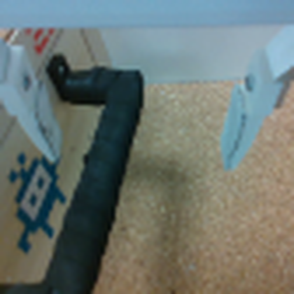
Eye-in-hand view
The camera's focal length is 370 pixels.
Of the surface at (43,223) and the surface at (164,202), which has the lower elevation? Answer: The surface at (164,202)
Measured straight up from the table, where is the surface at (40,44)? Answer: About 188 mm
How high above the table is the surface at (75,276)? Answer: About 153 mm
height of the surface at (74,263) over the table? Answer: About 154 mm
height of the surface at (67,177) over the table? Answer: About 85 mm
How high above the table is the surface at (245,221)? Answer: About 0 mm
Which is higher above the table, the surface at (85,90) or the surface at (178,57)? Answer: The surface at (85,90)
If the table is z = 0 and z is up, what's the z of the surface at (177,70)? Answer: About 16 mm
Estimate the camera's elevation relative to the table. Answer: About 344 mm
